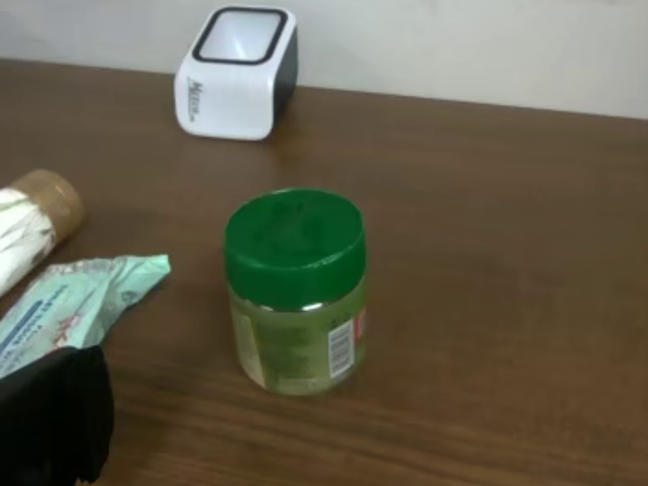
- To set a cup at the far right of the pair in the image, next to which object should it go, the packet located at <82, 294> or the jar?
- The jar
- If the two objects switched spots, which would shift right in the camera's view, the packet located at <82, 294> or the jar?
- The packet
